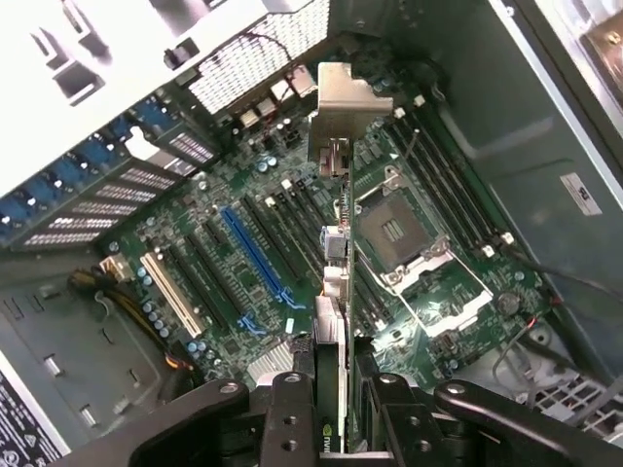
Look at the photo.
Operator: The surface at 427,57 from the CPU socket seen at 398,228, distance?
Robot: 14.3 cm
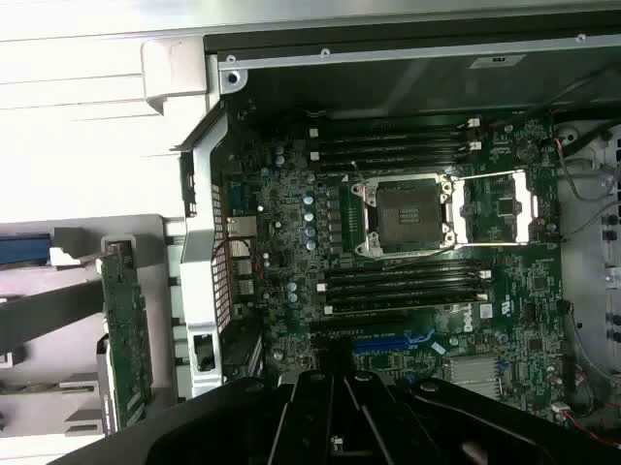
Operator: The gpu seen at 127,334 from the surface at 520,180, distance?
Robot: 34.6 cm
